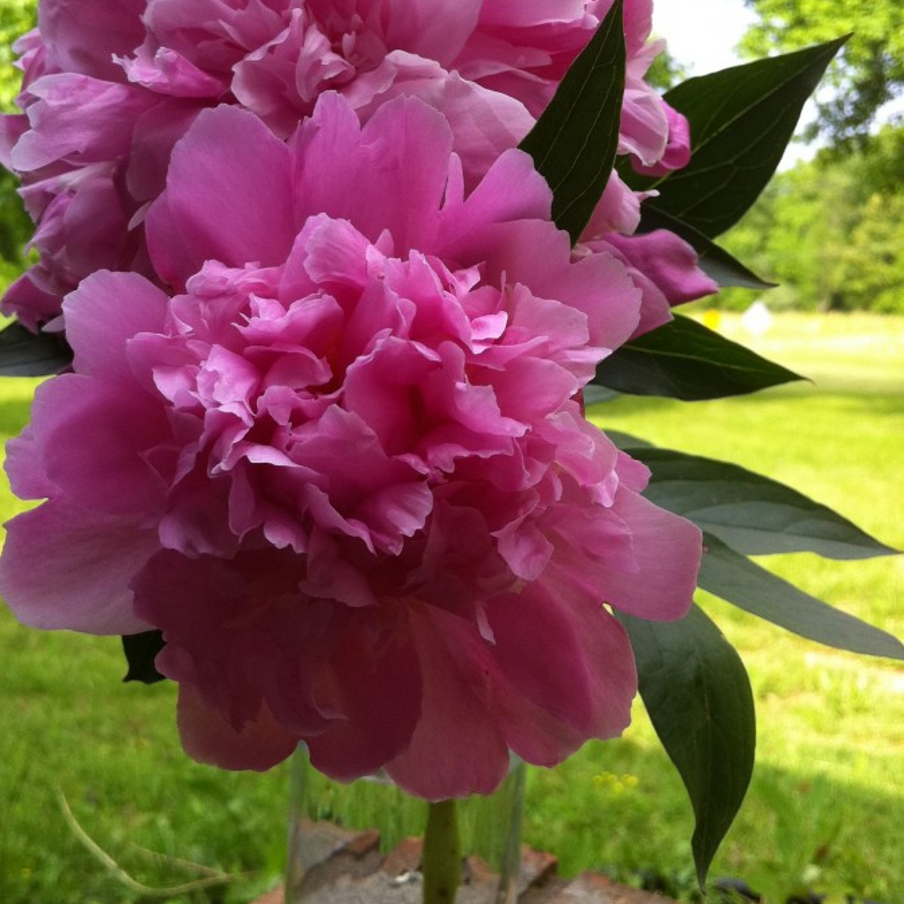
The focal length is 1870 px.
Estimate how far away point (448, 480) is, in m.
0.380
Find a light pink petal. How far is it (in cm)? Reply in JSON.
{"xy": [452, 716], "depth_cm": 41.1}
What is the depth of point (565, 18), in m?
0.420
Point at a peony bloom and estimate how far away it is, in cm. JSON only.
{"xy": [296, 7], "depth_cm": 41.7}
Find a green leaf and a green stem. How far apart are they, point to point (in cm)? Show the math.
Green leaf: at (748, 507), depth ≈ 52.6 cm
Green stem: at (436, 896), depth ≈ 53.8 cm
Difference across the image ≈ 14.3 cm
Depth difference = 53.8 − 52.6 = 1.2 cm
Straight-line distance = √(difference across the image² + depth difference²) = √(14.3² + 1.2²) = 14.4 cm
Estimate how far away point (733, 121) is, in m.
0.494
